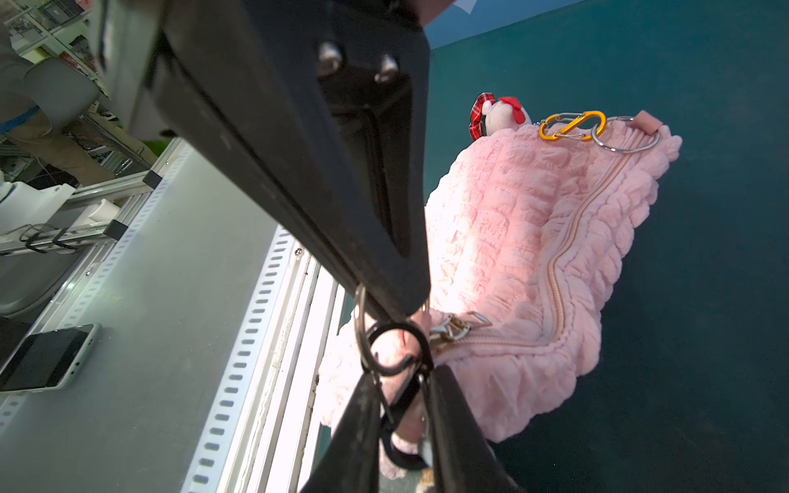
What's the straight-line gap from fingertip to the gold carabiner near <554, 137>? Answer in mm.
Close to 203 mm.
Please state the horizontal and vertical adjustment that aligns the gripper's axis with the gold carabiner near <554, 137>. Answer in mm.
Move the gripper 116 mm to the right and 56 mm up.
